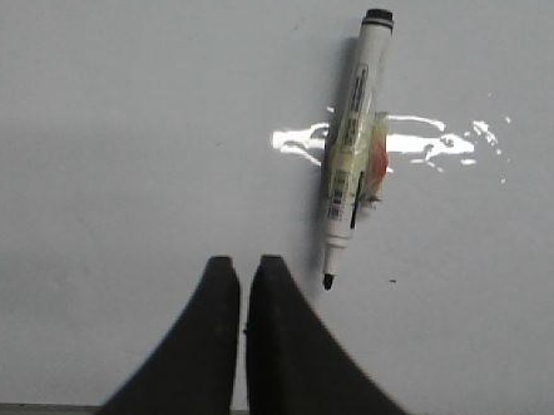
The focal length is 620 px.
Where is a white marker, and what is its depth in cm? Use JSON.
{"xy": [349, 153], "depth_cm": 29.4}
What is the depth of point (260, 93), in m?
0.315
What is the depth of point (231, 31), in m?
0.316
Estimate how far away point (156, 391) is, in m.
0.072
